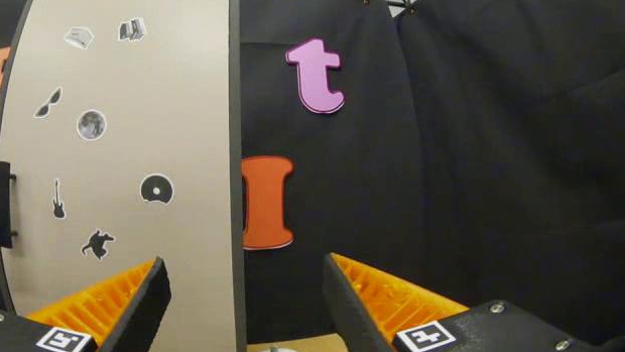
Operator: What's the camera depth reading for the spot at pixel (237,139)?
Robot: ~41.9 centimetres.
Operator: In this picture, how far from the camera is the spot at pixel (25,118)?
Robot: ~33.2 centimetres.
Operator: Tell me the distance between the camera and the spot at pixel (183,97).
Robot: ~40.4 centimetres.
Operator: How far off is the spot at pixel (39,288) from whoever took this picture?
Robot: ~33.0 centimetres.
